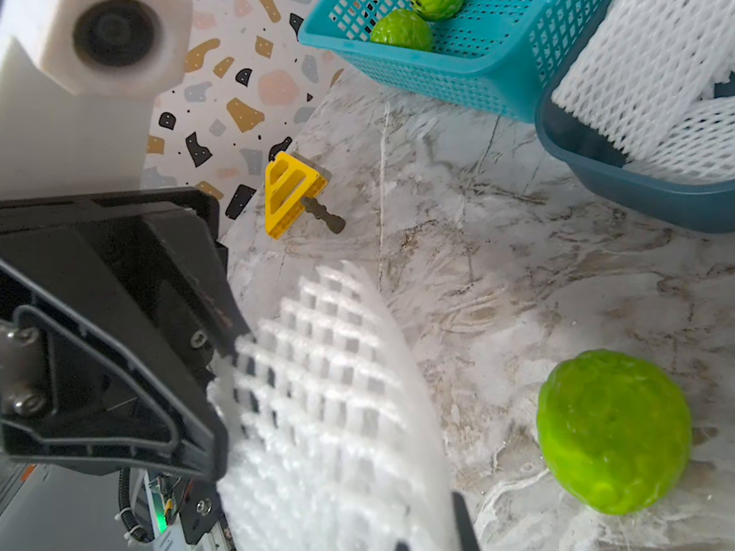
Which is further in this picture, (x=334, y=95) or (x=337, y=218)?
(x=334, y=95)

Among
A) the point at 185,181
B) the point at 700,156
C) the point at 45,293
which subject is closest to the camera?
the point at 45,293

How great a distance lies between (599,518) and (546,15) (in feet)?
0.987

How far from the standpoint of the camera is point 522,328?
1.053 ft

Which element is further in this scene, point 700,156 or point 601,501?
point 700,156

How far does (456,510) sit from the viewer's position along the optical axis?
0.086 metres

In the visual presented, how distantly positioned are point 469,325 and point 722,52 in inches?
9.09

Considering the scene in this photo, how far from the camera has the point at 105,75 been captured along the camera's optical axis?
135 millimetres

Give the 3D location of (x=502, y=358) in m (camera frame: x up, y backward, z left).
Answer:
(-0.055, -0.323, -0.098)

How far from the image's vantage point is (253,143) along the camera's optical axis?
0.752 meters

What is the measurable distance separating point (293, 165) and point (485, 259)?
1.109 ft

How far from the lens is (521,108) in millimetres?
365

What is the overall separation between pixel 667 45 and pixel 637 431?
0.655 feet

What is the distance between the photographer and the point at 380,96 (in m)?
0.583

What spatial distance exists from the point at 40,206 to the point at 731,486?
305 mm

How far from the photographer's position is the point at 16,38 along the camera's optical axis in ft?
0.441

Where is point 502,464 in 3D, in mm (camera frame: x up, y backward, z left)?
(-113, -294, -89)

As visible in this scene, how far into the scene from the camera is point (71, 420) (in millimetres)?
152

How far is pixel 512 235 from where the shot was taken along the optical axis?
35.9 centimetres

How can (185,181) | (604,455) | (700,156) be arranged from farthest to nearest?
1. (185,181)
2. (700,156)
3. (604,455)

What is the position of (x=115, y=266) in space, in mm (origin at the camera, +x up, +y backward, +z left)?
(3, -160, 78)

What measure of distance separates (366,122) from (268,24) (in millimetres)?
246

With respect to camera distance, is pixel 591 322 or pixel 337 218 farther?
pixel 337 218
